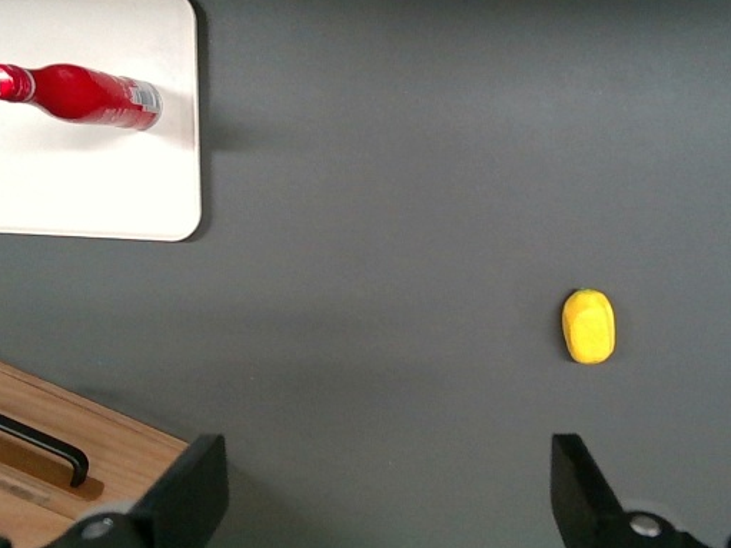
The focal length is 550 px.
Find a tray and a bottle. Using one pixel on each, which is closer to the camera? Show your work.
Tray: at (33, 172), depth ~ 61.3 cm
Bottle: at (75, 93), depth ~ 46.8 cm
Comparison: 46.8 < 61.3
Answer: bottle
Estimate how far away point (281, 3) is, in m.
0.566
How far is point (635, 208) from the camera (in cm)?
57.7
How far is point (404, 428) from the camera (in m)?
0.635
